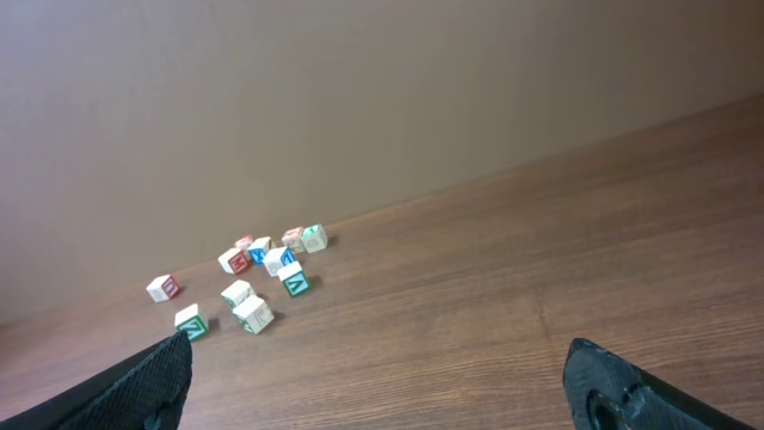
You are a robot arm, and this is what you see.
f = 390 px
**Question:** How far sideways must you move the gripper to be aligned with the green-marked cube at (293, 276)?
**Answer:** Left 113 mm

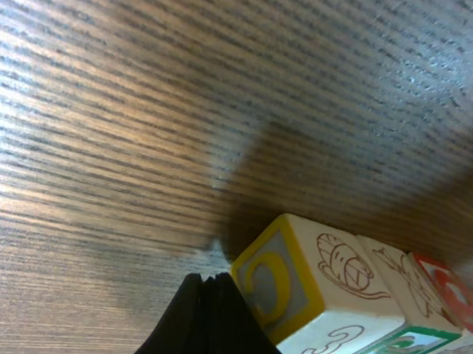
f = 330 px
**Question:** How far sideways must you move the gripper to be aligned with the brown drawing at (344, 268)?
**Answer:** Right 36 mm

